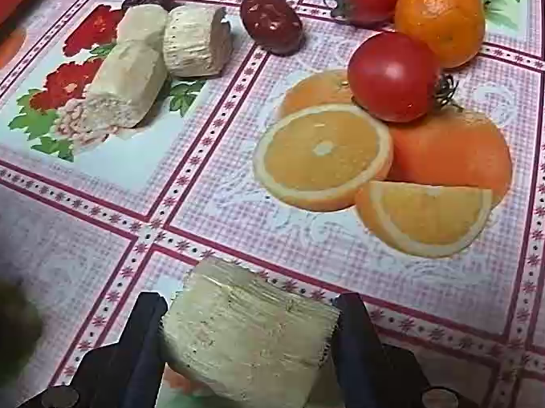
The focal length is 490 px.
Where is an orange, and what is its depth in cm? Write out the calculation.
Location: (316, 155)
Endpoints: (254, 157), (390, 157)
Span in the image = 390 - 254 = 136 px
Real span ~ 4.8 cm
Depth = focal length * real span / span in the image = 490 * 4.8 / 136 = 17.3 cm
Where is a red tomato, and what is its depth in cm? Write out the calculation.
Location: (396, 79)
Endpoints: (364, 40), (423, 114)
Span in the image = sqrt((423 - 364)**2 + (114 - 40)**2) = 95 px
Real span ~ 3.2 cm
Depth = focal length * real span / span in the image = 490 * 3.2 / 95 = 16.5 cm
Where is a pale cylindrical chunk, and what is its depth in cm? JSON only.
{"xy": [236, 333], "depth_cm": 10.3}
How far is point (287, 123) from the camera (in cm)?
18.1
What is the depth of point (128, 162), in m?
0.183
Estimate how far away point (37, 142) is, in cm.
19.9
